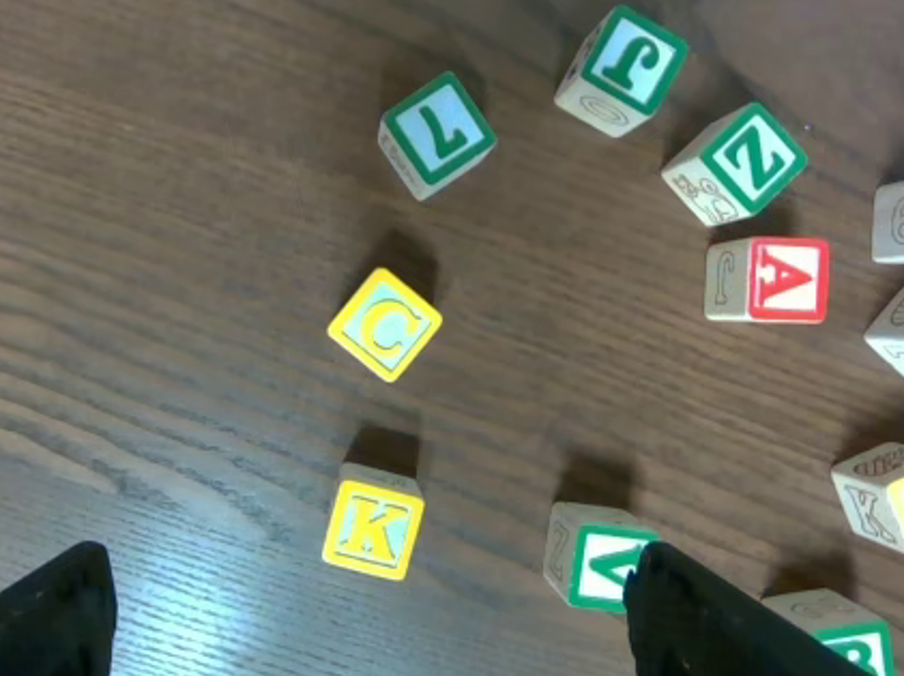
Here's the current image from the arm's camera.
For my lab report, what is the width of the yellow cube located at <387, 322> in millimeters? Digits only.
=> 29
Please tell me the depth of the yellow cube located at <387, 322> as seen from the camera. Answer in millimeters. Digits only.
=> 241
